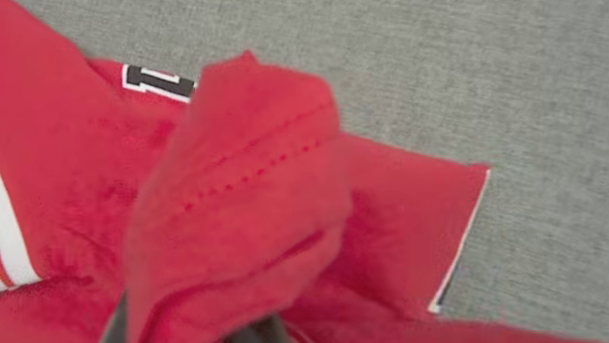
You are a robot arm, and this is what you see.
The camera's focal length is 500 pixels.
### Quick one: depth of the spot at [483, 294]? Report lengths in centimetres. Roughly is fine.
17 centimetres

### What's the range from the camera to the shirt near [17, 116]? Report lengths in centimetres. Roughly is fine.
19 centimetres

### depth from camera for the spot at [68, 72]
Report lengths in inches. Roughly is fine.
8 inches

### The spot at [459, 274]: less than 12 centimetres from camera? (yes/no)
No

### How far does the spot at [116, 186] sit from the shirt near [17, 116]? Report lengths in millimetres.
58 millimetres

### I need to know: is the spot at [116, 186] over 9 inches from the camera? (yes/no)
No

